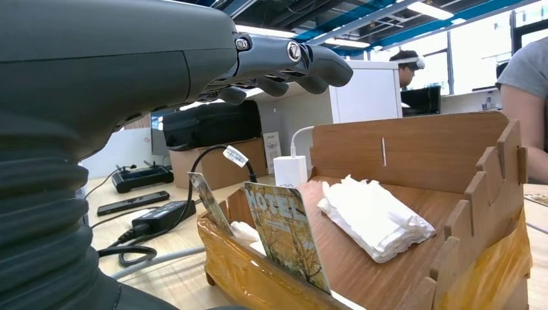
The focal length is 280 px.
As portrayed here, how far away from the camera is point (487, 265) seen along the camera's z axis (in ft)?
0.468

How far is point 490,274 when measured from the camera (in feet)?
0.477

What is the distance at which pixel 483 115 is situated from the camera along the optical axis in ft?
0.594

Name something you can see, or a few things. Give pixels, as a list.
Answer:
- hotel key card [286,233]

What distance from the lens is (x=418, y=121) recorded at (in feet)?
0.717

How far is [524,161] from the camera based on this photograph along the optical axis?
0.543 ft
